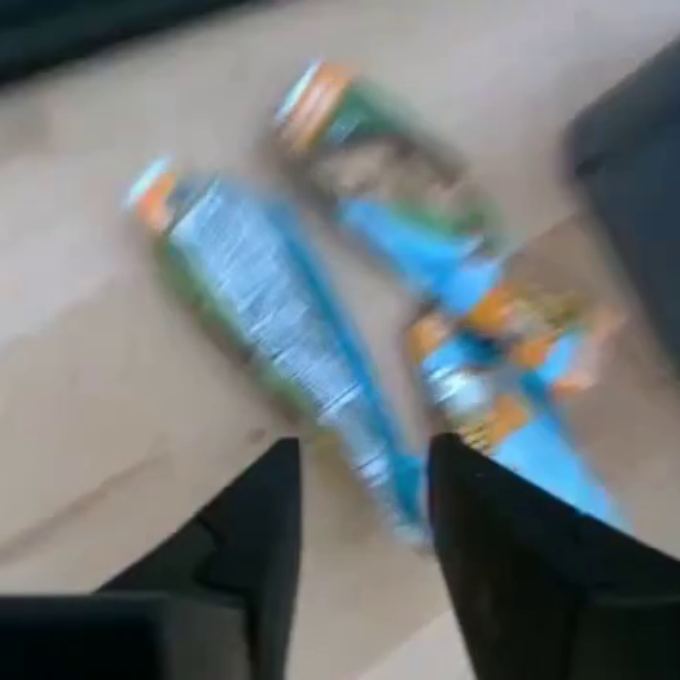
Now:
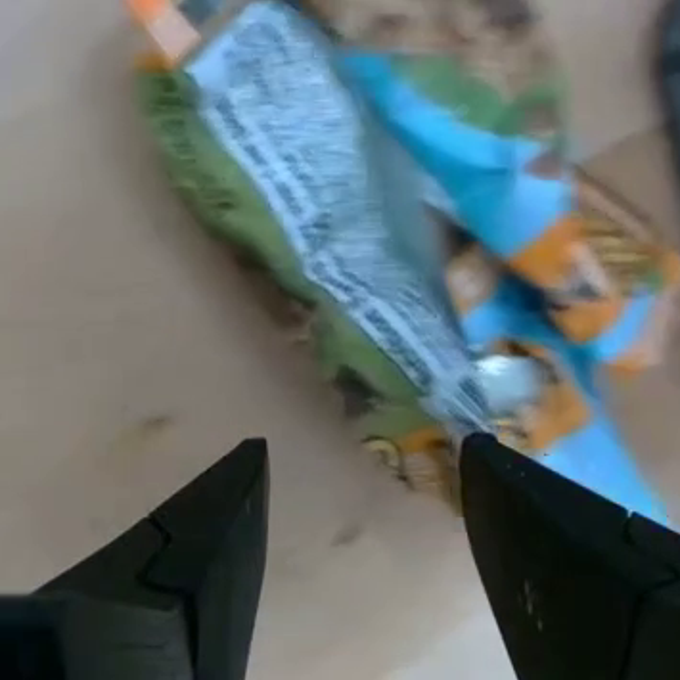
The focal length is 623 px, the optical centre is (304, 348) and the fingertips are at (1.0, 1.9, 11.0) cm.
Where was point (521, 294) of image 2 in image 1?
[482, 341]
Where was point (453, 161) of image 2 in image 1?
[415, 260]
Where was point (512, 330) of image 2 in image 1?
[478, 366]
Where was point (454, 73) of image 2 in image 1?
[412, 208]
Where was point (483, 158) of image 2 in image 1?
[436, 255]
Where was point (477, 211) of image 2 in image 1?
[435, 289]
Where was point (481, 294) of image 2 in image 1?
[443, 339]
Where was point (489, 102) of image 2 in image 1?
[437, 222]
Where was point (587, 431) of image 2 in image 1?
[533, 427]
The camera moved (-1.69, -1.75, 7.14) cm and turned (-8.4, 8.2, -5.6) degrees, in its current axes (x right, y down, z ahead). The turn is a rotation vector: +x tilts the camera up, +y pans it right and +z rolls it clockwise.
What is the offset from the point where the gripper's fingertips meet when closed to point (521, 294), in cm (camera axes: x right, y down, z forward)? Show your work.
Same point in image 1: (482, 341)
Lens distortion: small
Corrected for the turn = (482, 341) rotated by (8.4, -8.2, 5.6) degrees = (394, 263)
Disparity in x = 394 - 521 = -127 px
Pixels from centre = 394 - 304 = 90 px
Depth = (focal length × move right - pixels from centre × move ahead) / disparity = (623 × (-1.69) - 90 × 7.14) / (-127) = (-1052.87 - 642.6) / (-127) = -1695.47 / (-127) = 13.4 cm
Right of the camera = (x - centre x) × depth / focal length = (521 - 304) × 13.4 / 623 = 4.7 cm
Down from the camera = (y - centre y) × depth / focal length = (294 - 348) × 13.4 / 623 = -1.2 cm
Offset = (right, down, depth) - fingertips = (4.7, -1.2, 13.4) - (1.0, 1.9, 11.0) = (3.7, -3.1, 2.4) cm
Is that point where the fingertips would close? no
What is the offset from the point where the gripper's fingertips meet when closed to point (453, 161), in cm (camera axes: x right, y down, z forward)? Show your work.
Same point in image 1: (415, 260)
Lens distortion: small
Corrected for the turn = (415, 260) rotated by (8.4, -8.2, 5.6) degrees = (339, 174)
Disparity in x = 339 - 453 = -114 px
Pixels from centre = 339 - 304 = 35 px
Depth = (focal length × move right - pixels from centre × move ahead) / disparity = (623 × (-1.69) - 35 × 7.14) / (-114) = (-1052.87 - 249.9) / (-114) = -1302.77 / (-114) = 11.4 cm
Right of the camera = (x - centre x) × depth / focal length = (453 - 304) × 11.4 / 623 = 2.7 cm
Down from the camera = (y - centre y) × depth / focal length = (161 - 348) × 11.4 / 623 = -3.4 cm
Offset = (right, down, depth) - fingertips = (2.7, -3.4, 11.4) - (1.0, 1.9, 11.0) = (1.7, -5.3, 0.4) cm
Is that point where the fingertips would close? no
